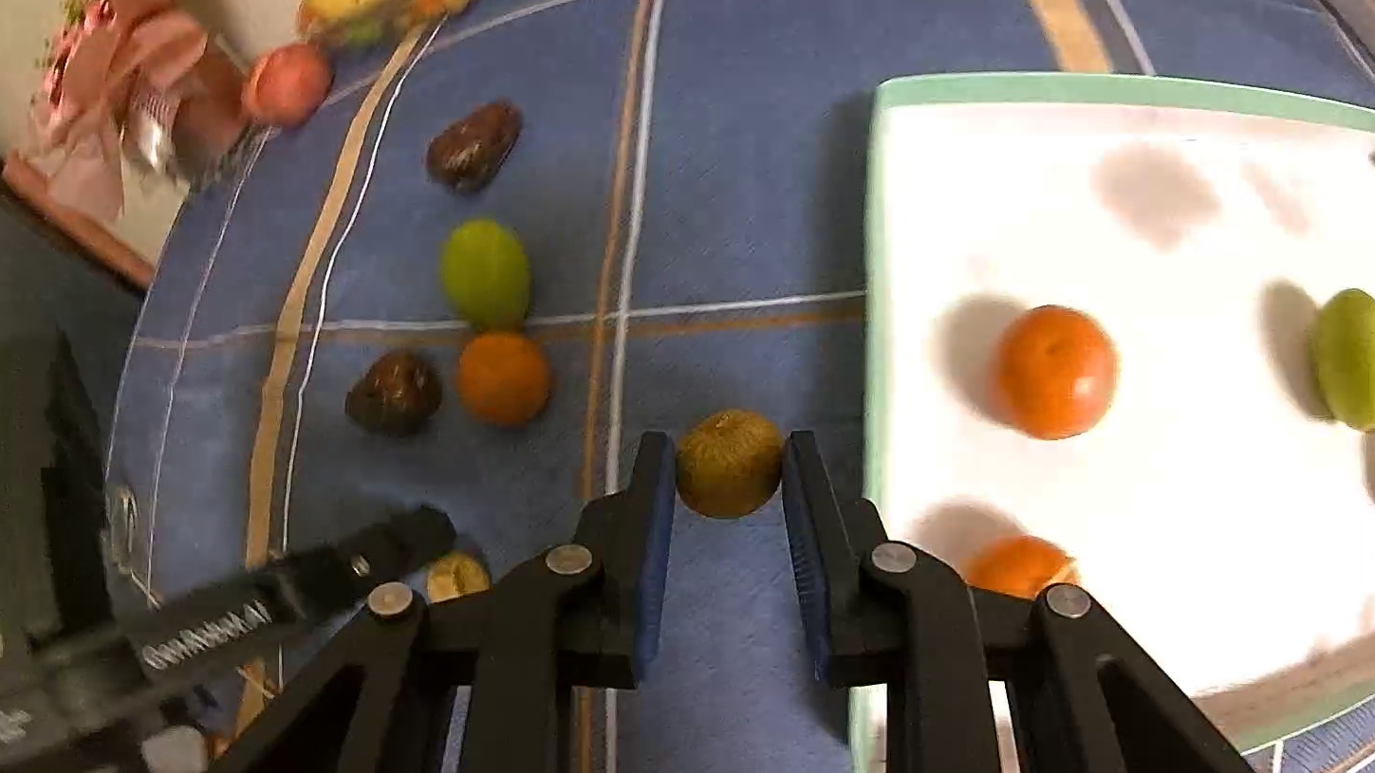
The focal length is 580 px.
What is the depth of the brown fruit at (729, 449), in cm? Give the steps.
Real size ≈ 2.5 cm
Endpoints: (725, 519), (732, 408)
Size in the image = √((732 − 725)² + (519 − 408)²) = 111 px
Depth = focal length × real size / size in the image = 580 × 2.5 / 111 = 13.1 cm
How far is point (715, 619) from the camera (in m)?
0.161
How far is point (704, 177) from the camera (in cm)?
23.2
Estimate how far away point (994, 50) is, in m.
0.215
